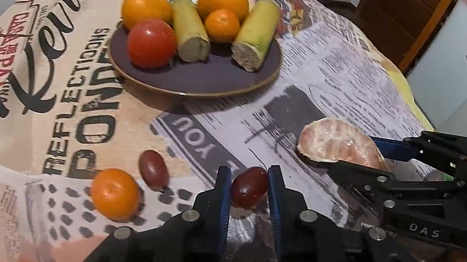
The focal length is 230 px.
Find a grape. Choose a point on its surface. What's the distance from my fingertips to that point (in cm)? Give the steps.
Where the fingertips would meet: pixel (250, 174), depth ≈ 13.1 cm
Grape: pixel (249, 186), depth ≈ 11.4 cm
Forward = object depth - fingertip depth = 11.4 - 13.1 = -1.7 cm
Right of the fingertips ≈ -0.1 cm
Down from the fingertips ≈ 0.3 cm
Straight-line distance = sqrt(forward^2 + right^2 + down^2) = sqrt((-1.7)^2 + (-0.1)^2 + 0.3^2) = 1.7 cm
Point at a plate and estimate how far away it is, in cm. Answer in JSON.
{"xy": [195, 79], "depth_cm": 21.0}
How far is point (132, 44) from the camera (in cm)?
17.6
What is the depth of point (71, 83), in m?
0.177
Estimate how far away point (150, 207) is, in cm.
13.5
